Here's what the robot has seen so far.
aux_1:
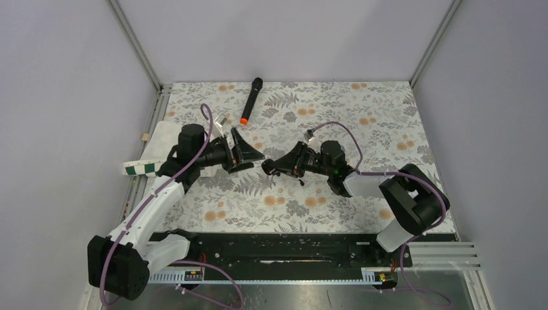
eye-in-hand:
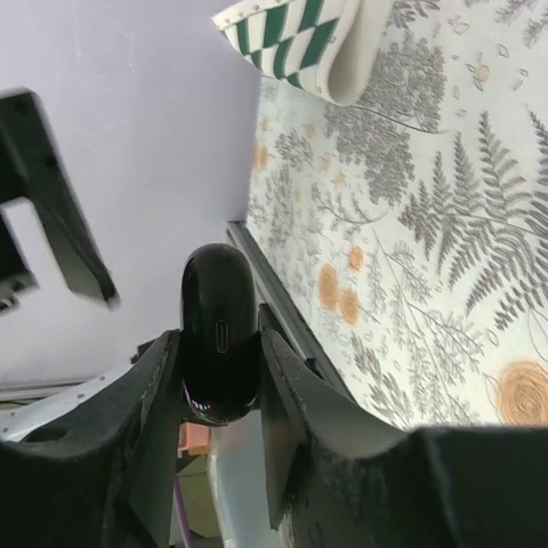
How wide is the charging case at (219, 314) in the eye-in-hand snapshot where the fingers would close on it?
2.2 cm
